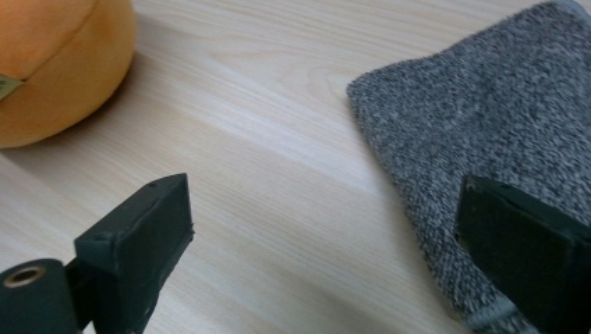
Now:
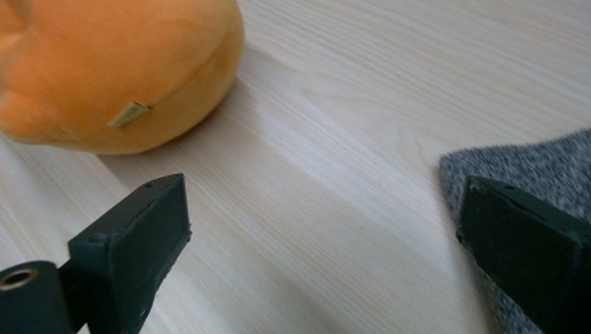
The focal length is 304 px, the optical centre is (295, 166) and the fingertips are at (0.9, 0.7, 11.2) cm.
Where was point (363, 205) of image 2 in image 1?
[279, 147]
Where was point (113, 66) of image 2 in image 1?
out of view
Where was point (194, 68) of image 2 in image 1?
[64, 34]
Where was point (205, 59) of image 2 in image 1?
[76, 23]
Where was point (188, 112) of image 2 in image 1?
[79, 85]
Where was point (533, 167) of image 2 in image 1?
[428, 75]
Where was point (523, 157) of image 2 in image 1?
[418, 68]
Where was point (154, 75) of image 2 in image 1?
[16, 44]
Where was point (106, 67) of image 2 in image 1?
out of view
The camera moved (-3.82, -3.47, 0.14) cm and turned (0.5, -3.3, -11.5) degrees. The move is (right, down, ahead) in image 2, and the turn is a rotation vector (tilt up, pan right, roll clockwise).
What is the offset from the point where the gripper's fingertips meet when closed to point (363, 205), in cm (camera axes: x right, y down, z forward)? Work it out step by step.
Same point in image 1: (279, 147)
Lens distortion: small
With the camera's turn undone = (279, 147) rotated by (-0.5, 3.3, 11.5) degrees = (300, 149)
Parallax in x = 300 - 363 = -63 px
Pixels from centre = 300 - 295 = 5 px
Depth = (focal length * move right - pixels from centre * move ahead) / parallax = (304 * (-3.82) - 5 * 0.14) / (-63) = (-1161.28 - 0.7) / (-63) = -1161.98 / (-63) = 18.4 cm
Right of the camera = (x - centre x) * depth / focal length = (363 - 295) * 18.4 / 304 = 4.1 cm
Down from the camera = (y - centre y) * depth / focal length = (205 - 166) * 18.4 / 304 = 2.4 cm
Offset = (right, down, depth) - fingertips = (4.1, 2.4, 18.4) - (0.9, 0.7, 11.2) = (3.2, 1.7, 7.2) cm
Would the fingertips close on that exact spot? no
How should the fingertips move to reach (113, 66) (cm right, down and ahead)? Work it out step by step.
Same point in image 1: out of view, so can't triangulate
Depth by eye ≈ 14.0 cm
Right of the camera = (x - centre x) * depth / focal length = (113 - 295) * 14.0 / 304 = -8.4 cm
Down from the camera = (y - centre y) * depth / focal length = (66 - 166) * 14.0 / 304 = -4.6 cm
Offset = (right, down, depth) - fingertips = (-8.4, -4.6, 14.0) - (0.9, 0.7, 11.2) = (-9.3, -5.3, 2.8) cm
Would the fingertips close on that exact spot? no
